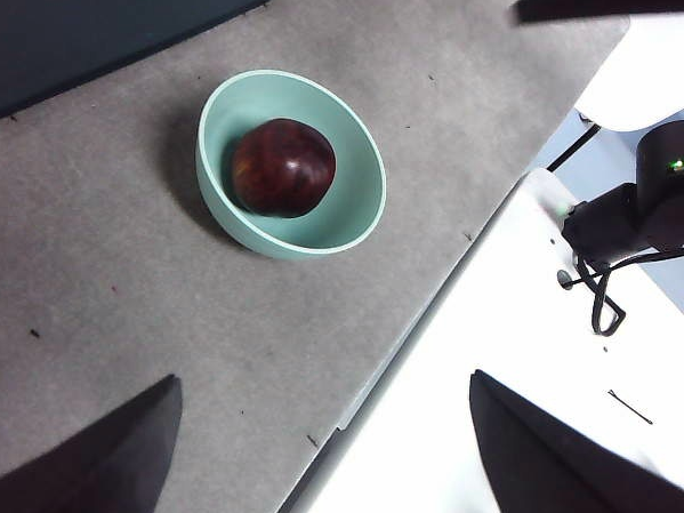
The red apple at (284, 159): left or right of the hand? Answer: left
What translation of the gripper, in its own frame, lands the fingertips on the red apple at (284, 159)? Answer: 2.5 centimetres to the left / 2.3 centimetres up / 19.0 centimetres forward
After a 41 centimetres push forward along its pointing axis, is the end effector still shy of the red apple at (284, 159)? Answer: nope
